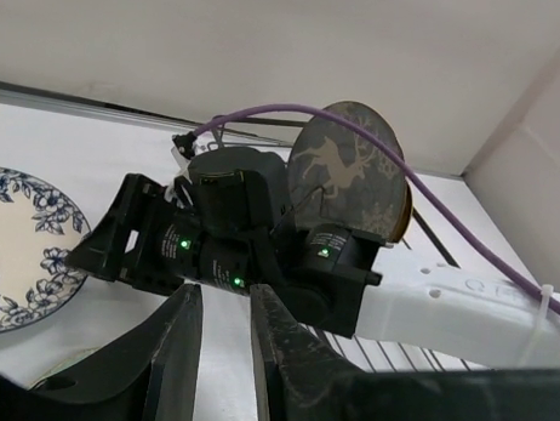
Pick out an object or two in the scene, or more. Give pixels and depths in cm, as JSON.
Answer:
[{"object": "dark grey plate", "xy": [350, 170], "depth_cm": 58.1}]

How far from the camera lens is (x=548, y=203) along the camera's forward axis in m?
0.957

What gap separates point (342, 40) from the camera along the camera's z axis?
2.593 ft

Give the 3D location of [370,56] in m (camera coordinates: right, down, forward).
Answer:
(0.150, -0.258, 0.828)

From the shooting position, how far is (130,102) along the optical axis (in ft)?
2.445

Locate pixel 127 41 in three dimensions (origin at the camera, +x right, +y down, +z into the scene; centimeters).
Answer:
(-21.9, -24.2, 68.0)

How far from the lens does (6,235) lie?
1.602 feet

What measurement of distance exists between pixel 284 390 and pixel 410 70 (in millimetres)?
882

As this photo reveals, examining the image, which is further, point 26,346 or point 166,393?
point 26,346

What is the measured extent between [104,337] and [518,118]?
3.076 ft

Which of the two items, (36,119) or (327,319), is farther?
(36,119)

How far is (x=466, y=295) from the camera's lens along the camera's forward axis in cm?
33.8

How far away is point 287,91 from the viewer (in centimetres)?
82.4

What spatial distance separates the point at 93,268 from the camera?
414 millimetres

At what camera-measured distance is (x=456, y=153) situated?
1.072 metres

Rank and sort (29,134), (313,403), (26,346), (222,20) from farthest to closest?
(222,20) > (29,134) > (26,346) > (313,403)

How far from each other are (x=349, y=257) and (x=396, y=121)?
0.646 meters

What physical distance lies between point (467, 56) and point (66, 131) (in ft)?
2.295
